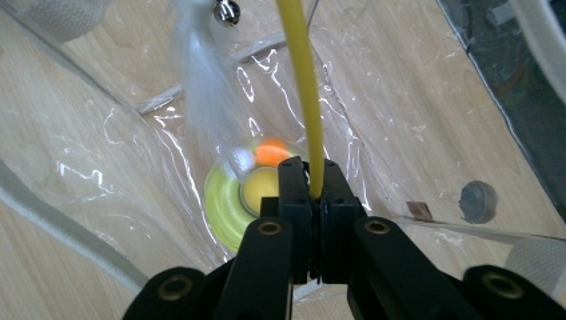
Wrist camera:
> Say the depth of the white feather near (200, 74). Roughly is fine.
Estimated at 30 cm.
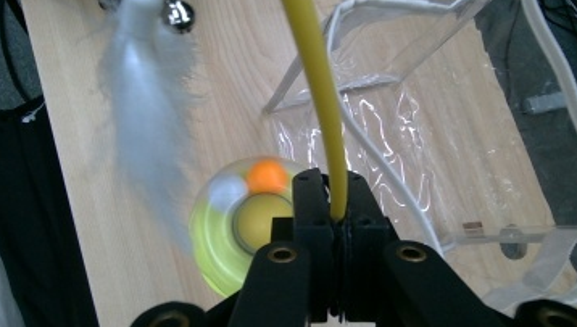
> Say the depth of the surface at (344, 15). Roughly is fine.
Estimated at 24 cm.
